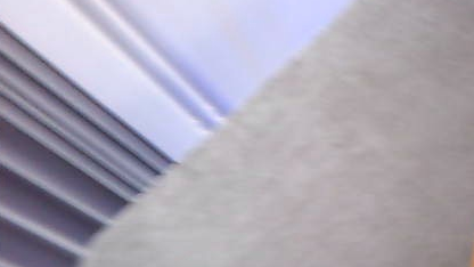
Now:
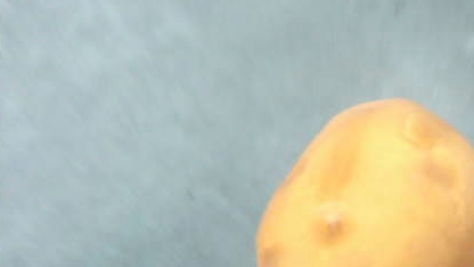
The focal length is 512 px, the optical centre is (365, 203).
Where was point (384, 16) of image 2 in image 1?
out of view
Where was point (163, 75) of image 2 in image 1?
[356, 182]
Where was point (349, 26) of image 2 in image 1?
out of view
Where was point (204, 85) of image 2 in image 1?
[388, 187]
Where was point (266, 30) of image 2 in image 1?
[443, 133]
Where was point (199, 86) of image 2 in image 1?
[385, 188]
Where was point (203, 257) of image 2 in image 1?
out of view
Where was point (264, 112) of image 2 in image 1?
[440, 209]
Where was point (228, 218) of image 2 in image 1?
out of view
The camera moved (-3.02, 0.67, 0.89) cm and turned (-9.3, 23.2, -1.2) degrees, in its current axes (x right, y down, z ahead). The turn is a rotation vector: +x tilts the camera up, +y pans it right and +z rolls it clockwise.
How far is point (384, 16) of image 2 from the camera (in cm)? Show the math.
In image 1: out of view, so can't triangulate
Depth: about 43.0 cm
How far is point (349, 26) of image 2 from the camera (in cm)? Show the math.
In image 1: out of view, so can't triangulate
Depth: about 42.9 cm
